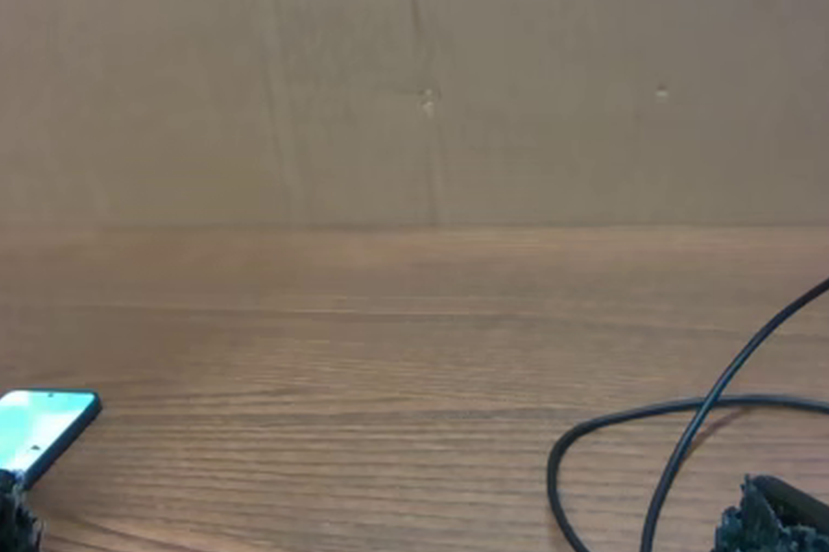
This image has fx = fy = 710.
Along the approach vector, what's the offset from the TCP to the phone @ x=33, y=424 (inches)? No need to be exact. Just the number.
11
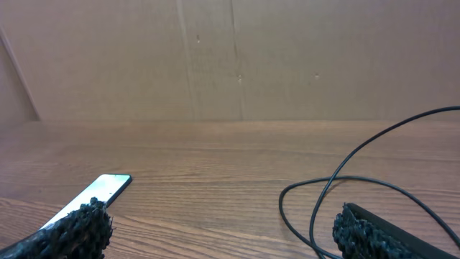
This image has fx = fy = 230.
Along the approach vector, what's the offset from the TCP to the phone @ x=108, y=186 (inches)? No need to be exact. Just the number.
11
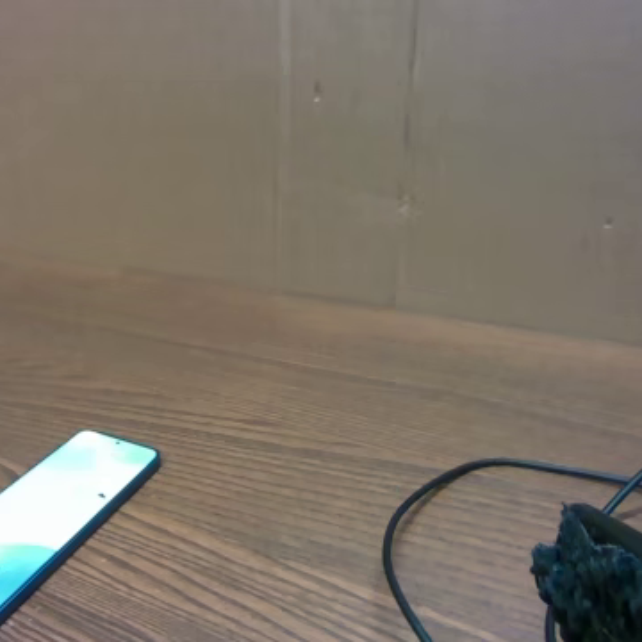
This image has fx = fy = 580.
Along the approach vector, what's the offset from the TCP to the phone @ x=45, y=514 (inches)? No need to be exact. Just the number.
8
